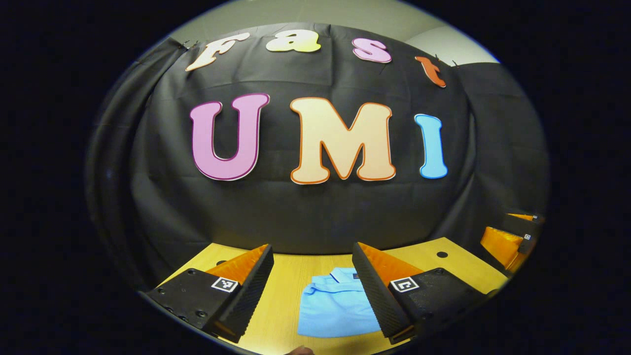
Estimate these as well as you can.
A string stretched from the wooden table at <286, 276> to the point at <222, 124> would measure 57.4cm.
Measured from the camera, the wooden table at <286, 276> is 38.7cm away.
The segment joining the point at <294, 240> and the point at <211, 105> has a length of 60.0cm.
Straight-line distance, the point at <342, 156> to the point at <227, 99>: 44.1cm.
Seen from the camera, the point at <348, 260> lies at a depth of 47.5cm.
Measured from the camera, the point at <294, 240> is 48.6cm away.
